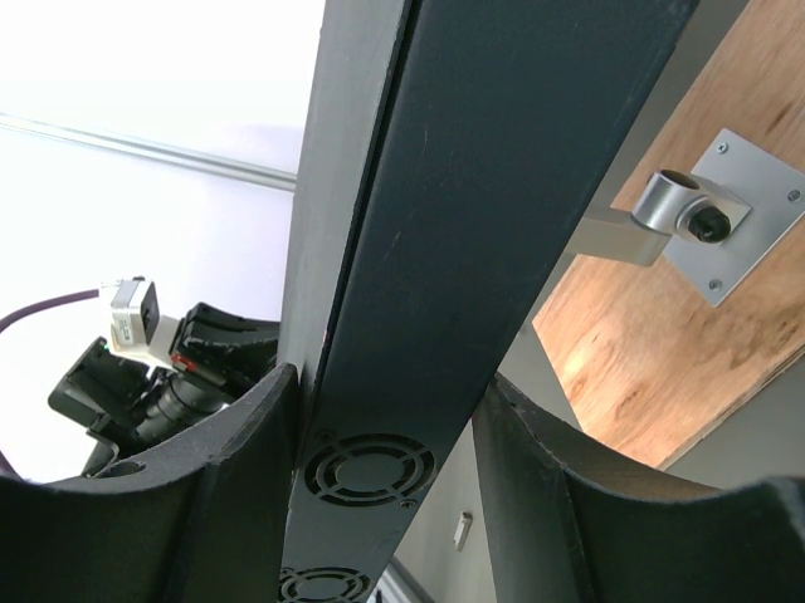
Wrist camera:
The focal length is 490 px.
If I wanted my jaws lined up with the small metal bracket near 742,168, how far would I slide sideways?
Right by 249mm
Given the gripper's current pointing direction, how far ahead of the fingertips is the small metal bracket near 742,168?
220mm
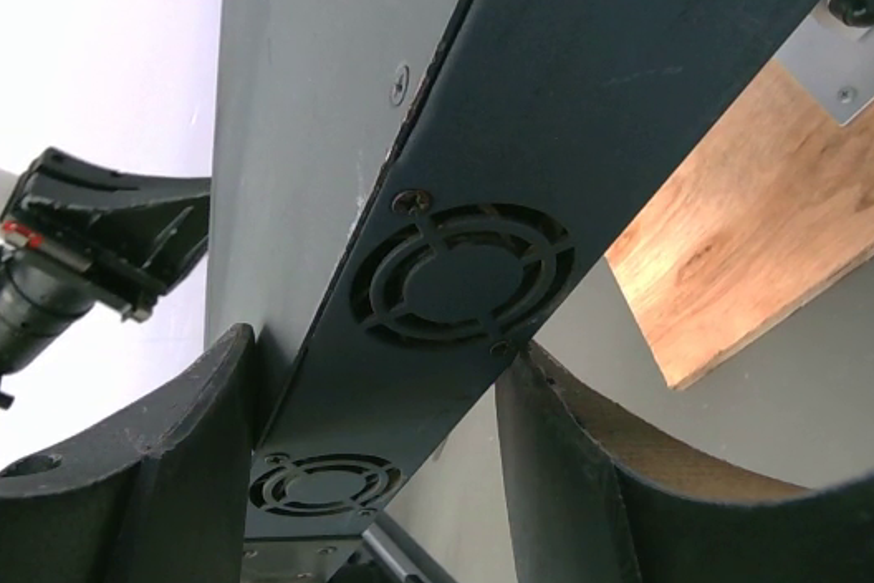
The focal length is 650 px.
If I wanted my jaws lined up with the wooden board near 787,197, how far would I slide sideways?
Right by 218mm
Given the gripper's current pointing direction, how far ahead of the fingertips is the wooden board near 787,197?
170mm
